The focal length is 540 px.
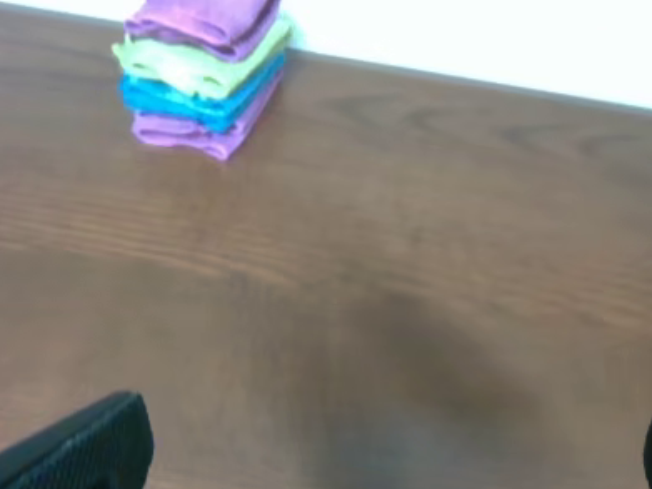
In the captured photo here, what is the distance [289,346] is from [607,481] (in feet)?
0.837

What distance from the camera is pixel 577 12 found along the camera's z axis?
60.6 cm

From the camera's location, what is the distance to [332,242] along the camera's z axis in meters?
0.495

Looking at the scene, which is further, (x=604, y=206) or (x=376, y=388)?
(x=604, y=206)

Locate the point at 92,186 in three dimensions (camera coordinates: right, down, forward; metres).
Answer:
(-0.210, -0.054, 0.521)

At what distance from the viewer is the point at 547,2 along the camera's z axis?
60.5 centimetres

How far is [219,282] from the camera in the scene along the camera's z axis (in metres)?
0.463

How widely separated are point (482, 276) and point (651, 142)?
0.331m

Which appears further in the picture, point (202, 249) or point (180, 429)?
point (202, 249)

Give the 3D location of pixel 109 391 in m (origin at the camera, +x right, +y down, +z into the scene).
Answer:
(-0.150, 0.103, 0.402)

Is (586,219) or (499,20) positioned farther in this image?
(499,20)

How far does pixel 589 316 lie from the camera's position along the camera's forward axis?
18.05 inches

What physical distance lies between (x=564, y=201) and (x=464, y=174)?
0.359 ft

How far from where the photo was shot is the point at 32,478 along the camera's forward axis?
0.237 ft

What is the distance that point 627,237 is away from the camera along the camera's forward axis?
1.698 ft

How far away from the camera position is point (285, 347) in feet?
1.403

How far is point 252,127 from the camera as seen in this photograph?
0.585 meters

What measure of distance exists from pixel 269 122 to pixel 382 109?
0.428ft

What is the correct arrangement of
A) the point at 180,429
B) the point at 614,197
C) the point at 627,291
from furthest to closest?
the point at 614,197 > the point at 627,291 > the point at 180,429

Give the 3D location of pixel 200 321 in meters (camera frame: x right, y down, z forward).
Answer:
(-0.096, 0.060, 0.440)

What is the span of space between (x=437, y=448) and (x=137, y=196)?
34.1 centimetres

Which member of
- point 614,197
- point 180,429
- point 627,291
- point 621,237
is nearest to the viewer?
point 180,429

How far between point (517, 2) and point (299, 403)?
0.516 metres
